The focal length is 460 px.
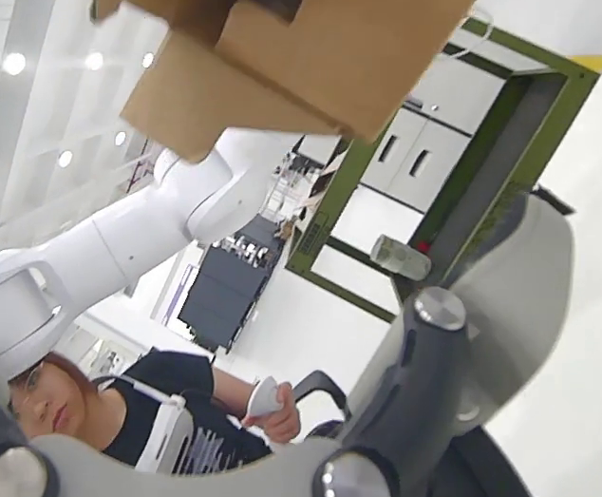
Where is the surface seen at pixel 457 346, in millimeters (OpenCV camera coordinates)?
(24, 15, 80)

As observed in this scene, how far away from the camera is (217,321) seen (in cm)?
446.0

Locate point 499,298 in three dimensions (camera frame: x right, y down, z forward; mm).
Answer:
(33, 8, 86)

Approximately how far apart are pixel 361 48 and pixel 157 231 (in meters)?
0.40

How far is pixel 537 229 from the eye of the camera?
0.09 meters

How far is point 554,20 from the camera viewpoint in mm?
1898

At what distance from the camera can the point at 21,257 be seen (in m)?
0.45

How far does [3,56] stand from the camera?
387.7 cm

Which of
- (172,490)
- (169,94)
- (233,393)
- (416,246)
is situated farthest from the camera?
(416,246)

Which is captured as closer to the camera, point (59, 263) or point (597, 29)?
point (59, 263)

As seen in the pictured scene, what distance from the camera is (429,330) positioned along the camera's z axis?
0.08 m

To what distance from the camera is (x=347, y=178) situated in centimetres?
91.8

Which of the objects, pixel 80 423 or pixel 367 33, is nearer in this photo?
pixel 367 33

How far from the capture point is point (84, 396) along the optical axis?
30.75 inches

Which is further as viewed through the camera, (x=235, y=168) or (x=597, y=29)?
(x=597, y=29)

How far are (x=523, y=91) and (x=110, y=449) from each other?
1.14 m

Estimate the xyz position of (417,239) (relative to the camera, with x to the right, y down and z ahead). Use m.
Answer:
(0.305, -0.031, 1.299)

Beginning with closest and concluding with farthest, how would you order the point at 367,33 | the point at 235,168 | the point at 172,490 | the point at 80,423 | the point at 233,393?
the point at 172,490
the point at 367,33
the point at 235,168
the point at 80,423
the point at 233,393

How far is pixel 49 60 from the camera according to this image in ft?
13.67

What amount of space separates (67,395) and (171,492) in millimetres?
809

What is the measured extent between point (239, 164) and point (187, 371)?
61.9 cm

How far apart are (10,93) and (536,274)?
5279 millimetres
